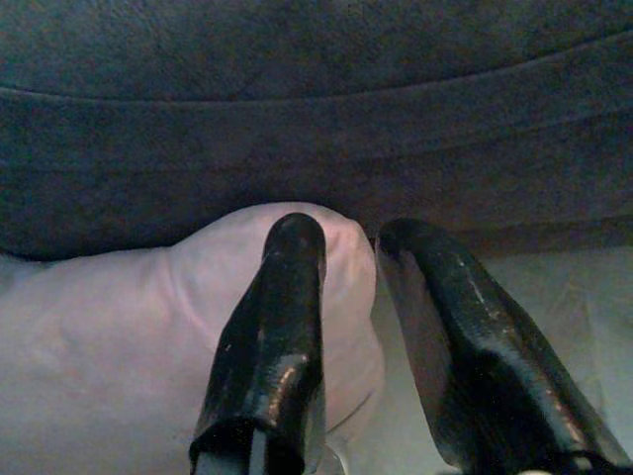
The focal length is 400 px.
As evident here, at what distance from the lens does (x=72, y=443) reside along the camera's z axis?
277mm

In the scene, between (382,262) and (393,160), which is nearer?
(382,262)

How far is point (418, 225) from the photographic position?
0.088m

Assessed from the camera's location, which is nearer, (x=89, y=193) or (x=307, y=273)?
(x=307, y=273)

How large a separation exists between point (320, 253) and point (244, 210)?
0.567 ft

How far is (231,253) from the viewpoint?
241 millimetres

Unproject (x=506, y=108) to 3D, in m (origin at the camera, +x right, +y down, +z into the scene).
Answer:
(0.110, -0.072, 0.223)

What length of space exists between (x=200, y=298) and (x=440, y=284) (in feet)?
0.660

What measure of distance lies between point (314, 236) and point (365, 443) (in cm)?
47.3

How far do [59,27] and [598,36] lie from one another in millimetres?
270

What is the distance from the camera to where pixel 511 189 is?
276 mm

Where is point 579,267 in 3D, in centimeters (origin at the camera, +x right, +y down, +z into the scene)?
(40.9, 4.9, 60.7)

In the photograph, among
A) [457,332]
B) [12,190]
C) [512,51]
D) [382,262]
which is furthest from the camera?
[12,190]

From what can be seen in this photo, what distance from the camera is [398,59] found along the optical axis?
204 millimetres

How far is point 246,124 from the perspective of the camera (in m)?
0.219

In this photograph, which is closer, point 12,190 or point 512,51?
point 512,51

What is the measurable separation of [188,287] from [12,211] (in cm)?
13.4

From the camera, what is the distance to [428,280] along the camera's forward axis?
2.70 inches

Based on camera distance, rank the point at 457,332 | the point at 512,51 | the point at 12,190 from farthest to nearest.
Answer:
the point at 12,190, the point at 512,51, the point at 457,332

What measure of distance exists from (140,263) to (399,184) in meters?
0.176

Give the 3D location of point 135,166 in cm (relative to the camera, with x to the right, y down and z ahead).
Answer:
(-10.7, -4.1, 23.6)

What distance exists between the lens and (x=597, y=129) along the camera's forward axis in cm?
23.7

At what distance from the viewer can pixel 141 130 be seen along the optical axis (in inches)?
8.56
